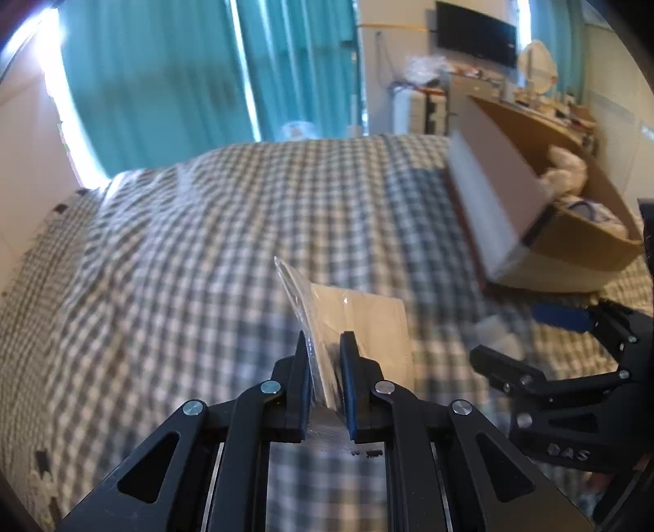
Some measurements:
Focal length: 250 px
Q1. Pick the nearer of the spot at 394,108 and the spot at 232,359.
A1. the spot at 232,359

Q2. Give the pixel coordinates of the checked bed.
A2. 204,245

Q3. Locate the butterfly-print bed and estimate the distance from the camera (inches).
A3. not in view

